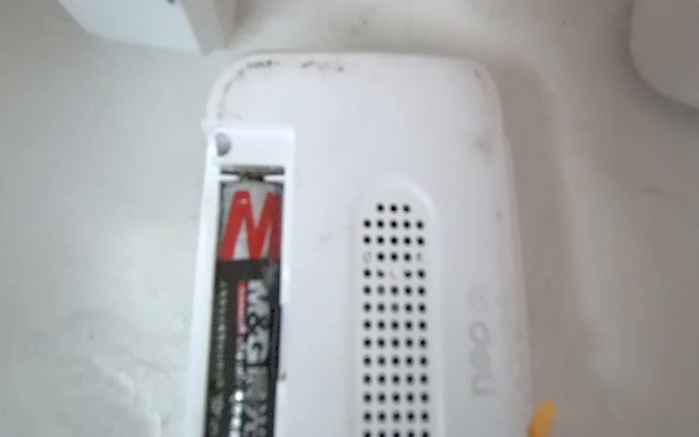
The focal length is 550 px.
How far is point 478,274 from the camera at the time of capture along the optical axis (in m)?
0.091

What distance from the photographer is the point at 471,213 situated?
3.67 inches

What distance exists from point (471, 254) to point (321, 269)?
2.5 cm

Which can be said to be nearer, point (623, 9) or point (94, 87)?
point (94, 87)

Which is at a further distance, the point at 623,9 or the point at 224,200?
the point at 623,9

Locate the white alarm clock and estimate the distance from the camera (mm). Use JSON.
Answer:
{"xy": [367, 287], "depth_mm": 90}

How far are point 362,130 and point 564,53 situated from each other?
0.078m

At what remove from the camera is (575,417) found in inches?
5.21

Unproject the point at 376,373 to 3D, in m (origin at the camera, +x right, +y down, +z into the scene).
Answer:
(0.004, 0.022, 0.087)

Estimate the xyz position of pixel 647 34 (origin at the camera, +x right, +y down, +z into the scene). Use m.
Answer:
(0.070, -0.040, 0.126)

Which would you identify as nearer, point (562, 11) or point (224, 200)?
point (224, 200)

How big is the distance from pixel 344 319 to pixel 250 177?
0.089 feet

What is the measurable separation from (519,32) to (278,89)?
78 millimetres

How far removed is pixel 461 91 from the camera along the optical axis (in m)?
0.097

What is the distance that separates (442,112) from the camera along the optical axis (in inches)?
3.78

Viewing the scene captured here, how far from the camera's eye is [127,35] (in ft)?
0.364

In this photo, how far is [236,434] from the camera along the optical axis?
8.6cm

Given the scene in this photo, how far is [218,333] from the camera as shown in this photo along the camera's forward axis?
8.8 cm
